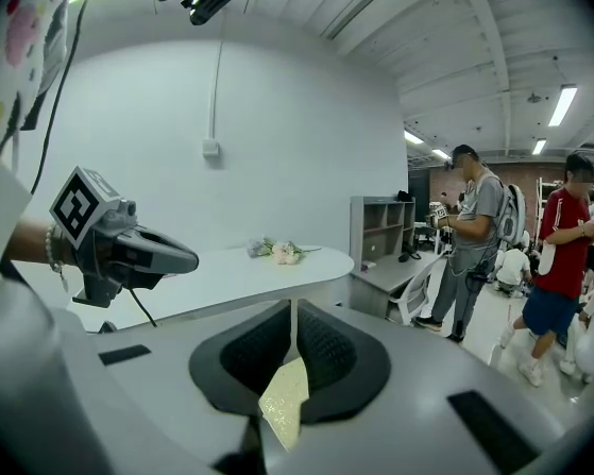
Input: Point (435,284) and point (239,79): which one is nearer to the camera?
Output: Point (239,79).
Input: Point (370,94) and point (183,193): which one is nearer to the camera?
Output: Point (183,193).
Input: Point (339,140) and point (179,179): which one is nearer to the camera?
Output: Point (179,179).
Input: What's the distance to point (259,142) from the camera position? In cm, please.
Output: 88.6 cm.
Input: How far is point (239,79) from point (259,142)? In cm, please.
Output: 48.1 cm.
Input: Q: distance between point (183,193) and point (179,179)? In cm, please.
Output: 8.7 cm.
